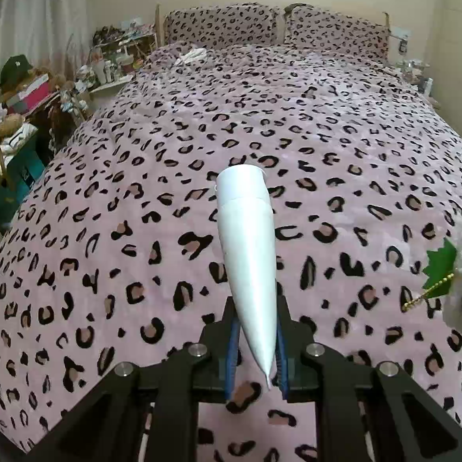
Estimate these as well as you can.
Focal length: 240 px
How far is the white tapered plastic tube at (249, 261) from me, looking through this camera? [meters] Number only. 0.099
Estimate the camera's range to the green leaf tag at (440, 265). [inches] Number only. 4.6
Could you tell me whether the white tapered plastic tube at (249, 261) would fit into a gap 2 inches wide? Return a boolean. True
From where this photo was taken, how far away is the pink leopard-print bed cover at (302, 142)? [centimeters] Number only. 46.3
